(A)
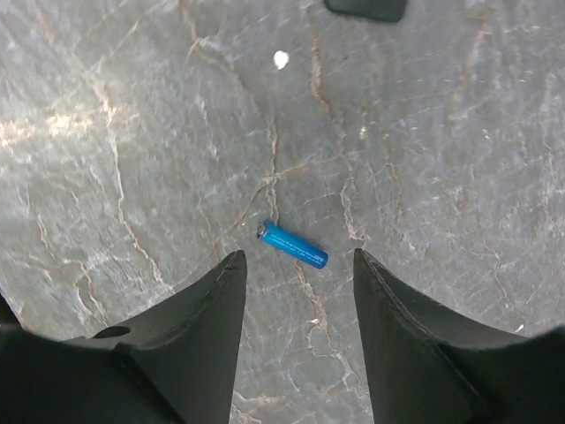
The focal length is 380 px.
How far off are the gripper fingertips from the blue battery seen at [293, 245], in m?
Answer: About 0.054 m.
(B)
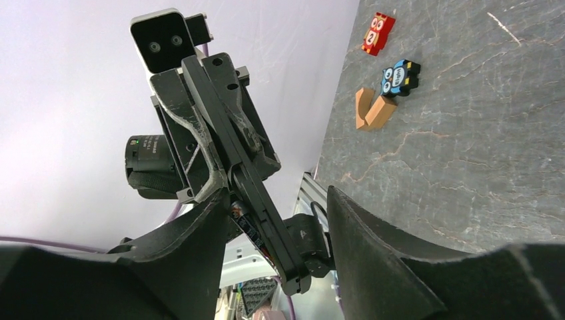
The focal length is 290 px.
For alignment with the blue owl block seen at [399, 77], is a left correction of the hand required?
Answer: No.
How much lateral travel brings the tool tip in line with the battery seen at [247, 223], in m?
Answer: Left: 0.014 m.
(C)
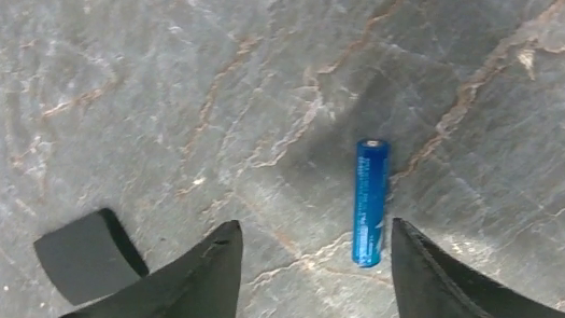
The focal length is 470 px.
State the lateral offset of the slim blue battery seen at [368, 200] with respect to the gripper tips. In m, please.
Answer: Right: 0.017 m.
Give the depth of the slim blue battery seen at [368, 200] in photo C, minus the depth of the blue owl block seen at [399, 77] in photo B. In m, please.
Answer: -0.297 m.
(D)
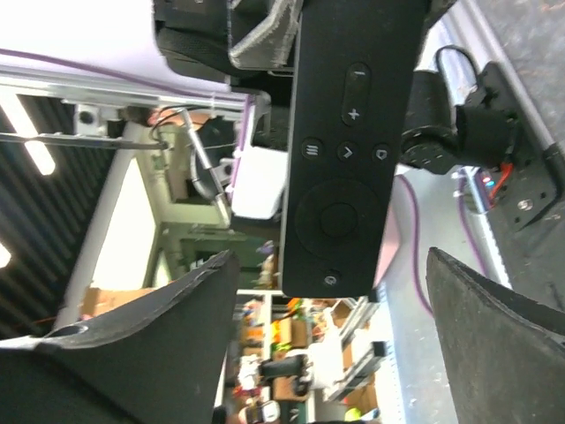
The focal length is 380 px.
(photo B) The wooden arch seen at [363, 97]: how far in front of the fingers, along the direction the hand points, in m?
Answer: About 0.347 m.
